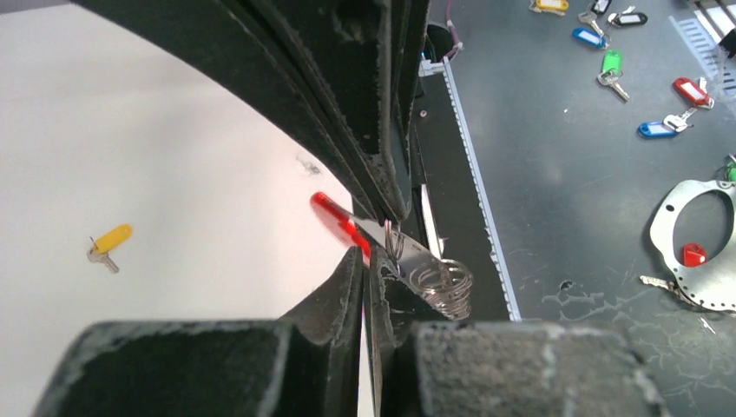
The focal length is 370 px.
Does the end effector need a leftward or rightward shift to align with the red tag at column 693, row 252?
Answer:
Right
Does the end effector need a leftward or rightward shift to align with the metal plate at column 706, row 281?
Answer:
Right
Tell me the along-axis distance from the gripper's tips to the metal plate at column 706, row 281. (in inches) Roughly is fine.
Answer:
~4 in
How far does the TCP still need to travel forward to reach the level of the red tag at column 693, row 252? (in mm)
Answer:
~136 mm
